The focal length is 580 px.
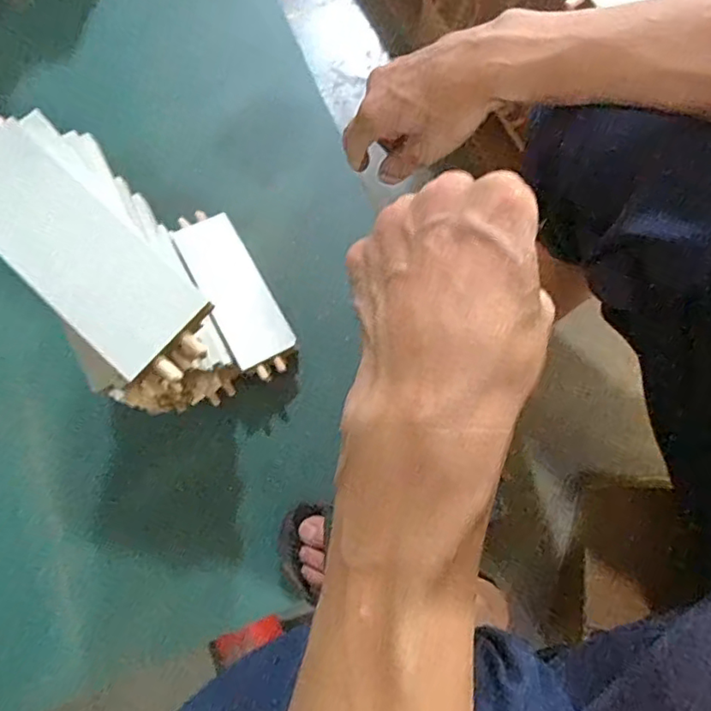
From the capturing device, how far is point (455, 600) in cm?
18.2

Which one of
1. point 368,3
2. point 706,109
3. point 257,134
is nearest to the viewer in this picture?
point 706,109

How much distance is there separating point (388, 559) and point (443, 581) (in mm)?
18

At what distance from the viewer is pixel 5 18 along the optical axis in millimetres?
777

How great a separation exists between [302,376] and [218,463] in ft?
0.45

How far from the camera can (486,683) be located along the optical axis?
338 millimetres

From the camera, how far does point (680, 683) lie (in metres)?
0.34

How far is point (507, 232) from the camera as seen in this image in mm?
204

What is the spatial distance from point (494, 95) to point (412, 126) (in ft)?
0.19

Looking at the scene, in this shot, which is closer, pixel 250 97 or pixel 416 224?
pixel 416 224

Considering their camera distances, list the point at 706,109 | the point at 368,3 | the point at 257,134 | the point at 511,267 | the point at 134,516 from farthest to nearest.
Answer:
1. the point at 368,3
2. the point at 257,134
3. the point at 134,516
4. the point at 706,109
5. the point at 511,267

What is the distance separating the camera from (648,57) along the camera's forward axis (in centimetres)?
30.3

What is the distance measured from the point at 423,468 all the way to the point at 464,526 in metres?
0.02

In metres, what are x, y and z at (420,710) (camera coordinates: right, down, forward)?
(0.019, 0.104, 0.174)

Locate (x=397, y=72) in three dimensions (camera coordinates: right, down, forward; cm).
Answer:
(2.8, -18.8, 38.0)

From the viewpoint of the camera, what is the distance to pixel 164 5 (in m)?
0.77

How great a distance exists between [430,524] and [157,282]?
0.23 metres

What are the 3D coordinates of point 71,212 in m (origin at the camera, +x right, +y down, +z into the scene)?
(-0.171, -0.086, 0.344)

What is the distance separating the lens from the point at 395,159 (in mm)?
420

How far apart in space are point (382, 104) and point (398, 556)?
0.31 m

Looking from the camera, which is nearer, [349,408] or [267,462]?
[349,408]

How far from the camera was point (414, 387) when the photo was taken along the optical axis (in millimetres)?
194

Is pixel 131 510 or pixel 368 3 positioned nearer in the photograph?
pixel 131 510
